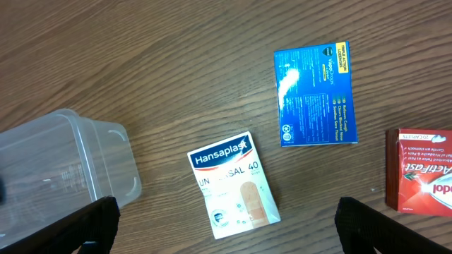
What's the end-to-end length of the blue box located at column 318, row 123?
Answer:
around 11.1 cm
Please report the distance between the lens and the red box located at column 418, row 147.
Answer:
Roughly 23.0 cm from the viewpoint.
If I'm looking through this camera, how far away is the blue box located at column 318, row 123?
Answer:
The depth is 25.4 cm.
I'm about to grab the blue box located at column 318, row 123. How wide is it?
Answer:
Probably around 7.9 cm.
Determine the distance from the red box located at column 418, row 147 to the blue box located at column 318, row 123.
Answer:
I get 9.9 cm.
